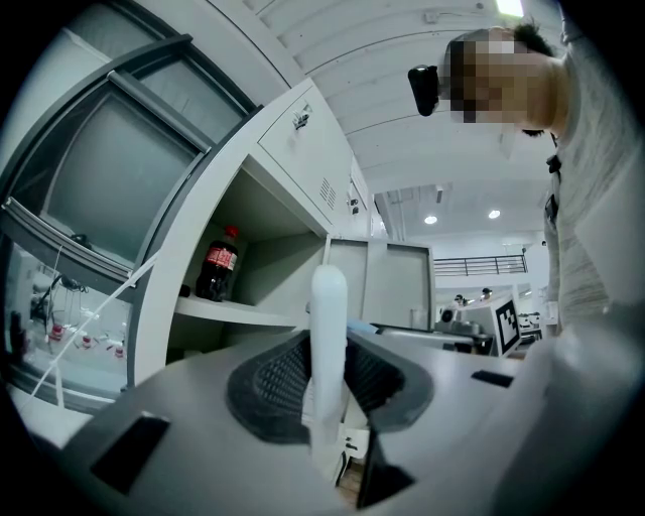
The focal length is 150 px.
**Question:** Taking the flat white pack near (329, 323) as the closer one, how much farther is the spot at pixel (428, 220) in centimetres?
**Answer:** The depth of the spot at pixel (428, 220) minus the depth of the flat white pack near (329, 323) comes out to 476.6 centimeters.

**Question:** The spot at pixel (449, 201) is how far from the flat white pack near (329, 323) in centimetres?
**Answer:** The distance of the flat white pack near (329, 323) from the spot at pixel (449, 201) is about 572.9 centimeters.

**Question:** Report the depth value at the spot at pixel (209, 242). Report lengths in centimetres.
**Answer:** Along the camera's viewing axis, the spot at pixel (209, 242) is 45.7 centimeters out.

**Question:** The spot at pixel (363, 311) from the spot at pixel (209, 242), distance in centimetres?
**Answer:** As the crow flies, the spot at pixel (363, 311) to the spot at pixel (209, 242) is 53.3 centimeters.

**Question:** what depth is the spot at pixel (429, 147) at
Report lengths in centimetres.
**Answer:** The picture puts the spot at pixel (429, 147) at a depth of 120.8 centimeters.

